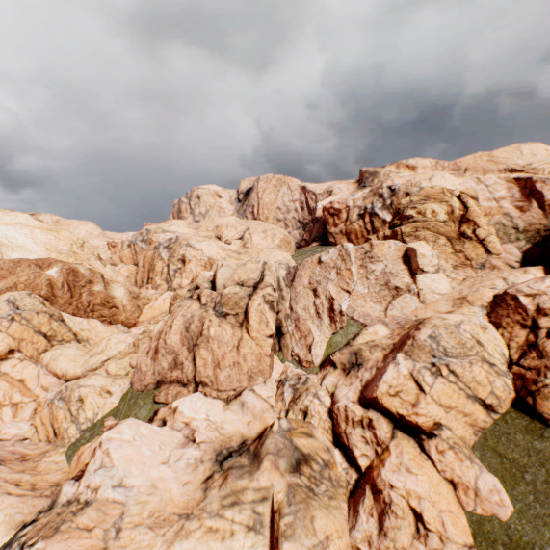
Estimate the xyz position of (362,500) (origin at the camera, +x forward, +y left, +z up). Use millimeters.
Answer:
(12713, -3684, -9499)

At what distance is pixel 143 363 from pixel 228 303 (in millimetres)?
8160

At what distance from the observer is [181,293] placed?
2984 centimetres

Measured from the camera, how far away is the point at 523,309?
1555 cm

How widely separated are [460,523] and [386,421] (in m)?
4.22

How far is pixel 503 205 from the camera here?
895 inches

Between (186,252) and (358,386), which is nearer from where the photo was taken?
(358,386)

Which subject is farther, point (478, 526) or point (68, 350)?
point (68, 350)

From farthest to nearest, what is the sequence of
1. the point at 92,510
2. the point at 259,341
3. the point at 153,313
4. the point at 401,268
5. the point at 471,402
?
the point at 153,313 > the point at 401,268 > the point at 259,341 > the point at 471,402 > the point at 92,510

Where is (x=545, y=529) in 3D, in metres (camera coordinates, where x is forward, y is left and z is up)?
(9.83, -8.86, -8.34)

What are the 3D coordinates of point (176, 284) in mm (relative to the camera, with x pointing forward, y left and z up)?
(66636, 21189, -2234)

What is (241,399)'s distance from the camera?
17902 millimetres

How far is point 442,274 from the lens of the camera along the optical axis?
20.3 m

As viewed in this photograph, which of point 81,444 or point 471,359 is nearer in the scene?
point 471,359

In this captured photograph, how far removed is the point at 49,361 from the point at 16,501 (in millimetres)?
19428

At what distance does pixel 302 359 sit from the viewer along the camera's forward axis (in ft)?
66.9

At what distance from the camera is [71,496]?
12.7 meters

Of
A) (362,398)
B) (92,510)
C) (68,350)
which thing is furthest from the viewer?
(68,350)

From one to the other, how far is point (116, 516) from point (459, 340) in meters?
16.4

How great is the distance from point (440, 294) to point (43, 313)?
40641 mm

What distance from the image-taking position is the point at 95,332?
41.8 metres

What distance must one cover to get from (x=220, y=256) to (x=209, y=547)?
59.9 m

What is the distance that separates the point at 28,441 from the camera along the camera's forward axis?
75.6 ft
